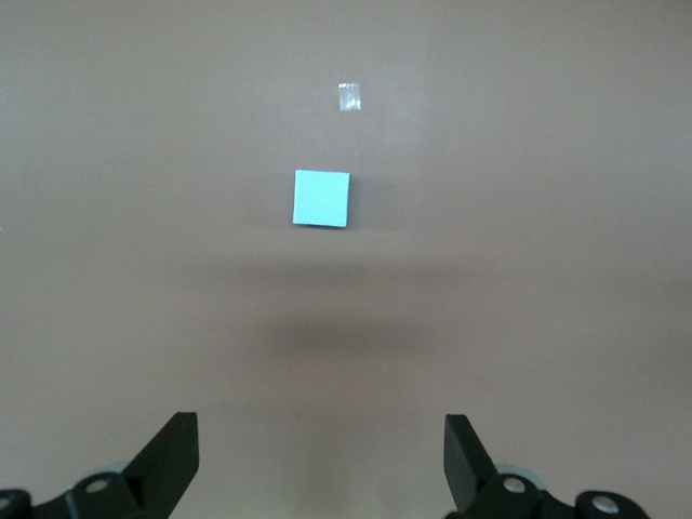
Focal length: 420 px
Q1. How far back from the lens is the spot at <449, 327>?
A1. 0.563 meters

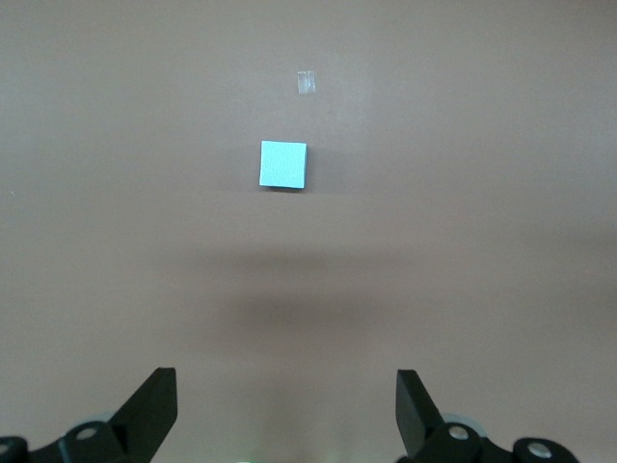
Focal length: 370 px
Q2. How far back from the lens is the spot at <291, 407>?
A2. 0.643 meters

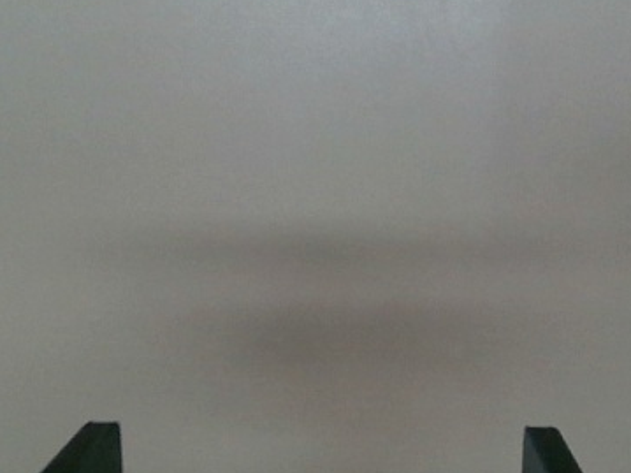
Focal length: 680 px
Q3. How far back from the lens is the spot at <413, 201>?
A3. 0.604 meters

